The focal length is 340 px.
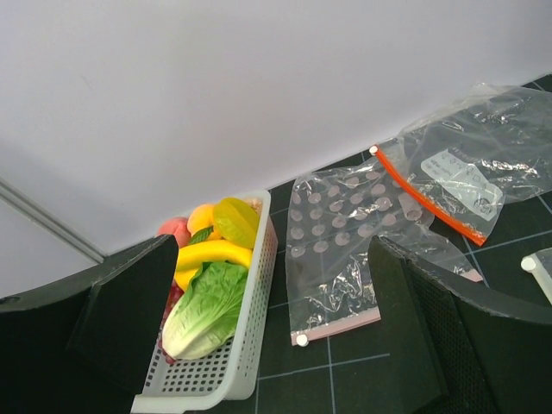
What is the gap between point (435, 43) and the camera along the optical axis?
22.31 inches

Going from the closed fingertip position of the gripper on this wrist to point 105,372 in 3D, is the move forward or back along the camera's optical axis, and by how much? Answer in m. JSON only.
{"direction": "back", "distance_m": 0.063}

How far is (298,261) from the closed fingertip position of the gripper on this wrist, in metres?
0.412

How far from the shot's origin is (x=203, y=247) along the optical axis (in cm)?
53.7

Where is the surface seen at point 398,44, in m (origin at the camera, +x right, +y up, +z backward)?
(0.205, 0.276, -0.570)

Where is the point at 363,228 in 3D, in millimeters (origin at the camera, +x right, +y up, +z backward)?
(139, -36, -546)

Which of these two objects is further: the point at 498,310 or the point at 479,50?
the point at 479,50

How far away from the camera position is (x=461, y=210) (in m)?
0.468

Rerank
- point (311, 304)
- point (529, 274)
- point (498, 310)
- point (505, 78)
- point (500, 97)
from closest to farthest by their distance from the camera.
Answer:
point (498, 310)
point (529, 274)
point (311, 304)
point (500, 97)
point (505, 78)

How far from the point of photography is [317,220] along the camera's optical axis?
61.2cm

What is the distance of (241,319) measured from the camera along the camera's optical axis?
1.359 feet

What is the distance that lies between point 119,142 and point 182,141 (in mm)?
137

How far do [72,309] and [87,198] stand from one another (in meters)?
0.877

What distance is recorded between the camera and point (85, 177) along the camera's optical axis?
788 mm

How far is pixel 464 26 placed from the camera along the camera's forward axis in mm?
547

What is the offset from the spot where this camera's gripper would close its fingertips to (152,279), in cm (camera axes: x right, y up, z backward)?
(-4.0, -0.7, 3.4)

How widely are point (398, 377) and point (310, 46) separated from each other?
57.4 cm

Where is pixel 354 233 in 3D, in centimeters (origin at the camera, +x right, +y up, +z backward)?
(12.6, -4.3, -55.1)

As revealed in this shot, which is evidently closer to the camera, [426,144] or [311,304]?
[311,304]

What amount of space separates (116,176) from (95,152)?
0.232 ft

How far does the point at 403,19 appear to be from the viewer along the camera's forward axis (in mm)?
543

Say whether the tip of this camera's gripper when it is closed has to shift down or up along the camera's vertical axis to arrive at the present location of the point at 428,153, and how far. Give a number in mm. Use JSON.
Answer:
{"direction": "up", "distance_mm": 102}

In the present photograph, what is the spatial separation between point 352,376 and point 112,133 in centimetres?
64.0

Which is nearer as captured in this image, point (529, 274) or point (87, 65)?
point (529, 274)

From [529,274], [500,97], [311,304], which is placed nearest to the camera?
[529,274]

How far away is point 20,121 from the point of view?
2.267 feet

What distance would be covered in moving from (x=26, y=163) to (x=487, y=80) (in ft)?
3.213
